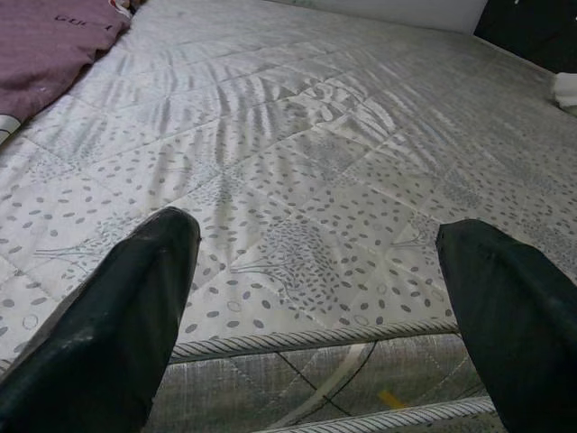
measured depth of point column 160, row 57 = 65.9 cm.
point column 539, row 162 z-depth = 58.9 cm.
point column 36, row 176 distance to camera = 34.4 cm.
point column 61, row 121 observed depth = 42.8 cm.
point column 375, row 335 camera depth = 27.0 cm.
